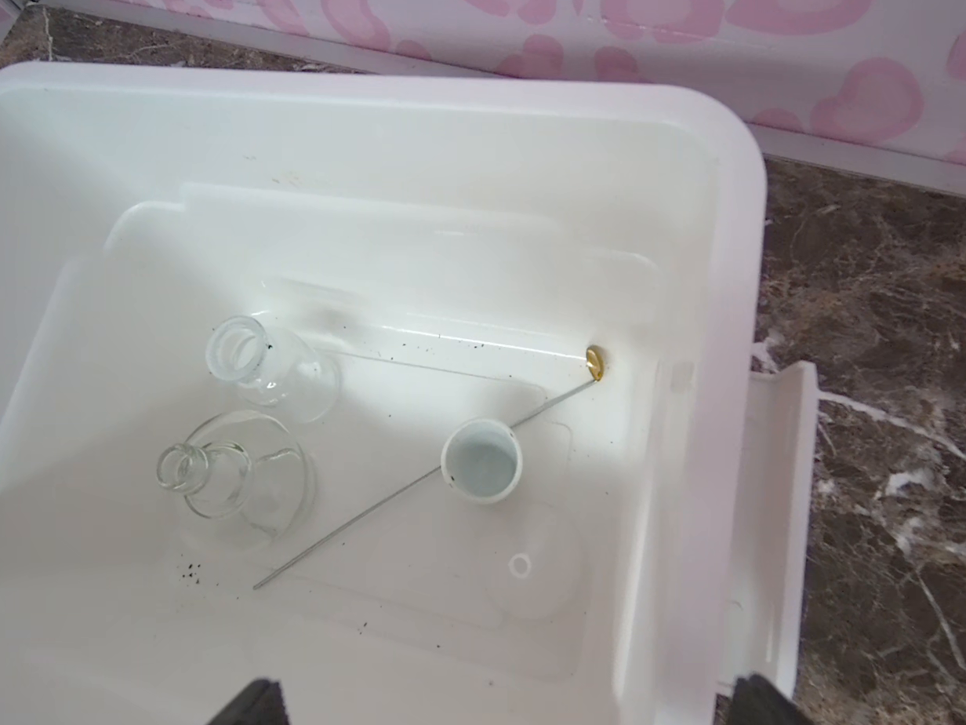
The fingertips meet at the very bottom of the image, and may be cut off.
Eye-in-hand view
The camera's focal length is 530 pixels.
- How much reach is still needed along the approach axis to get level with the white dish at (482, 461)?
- 19.0cm or so.
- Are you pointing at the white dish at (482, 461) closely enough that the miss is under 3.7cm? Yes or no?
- no
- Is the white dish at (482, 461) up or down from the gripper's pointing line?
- It's down.
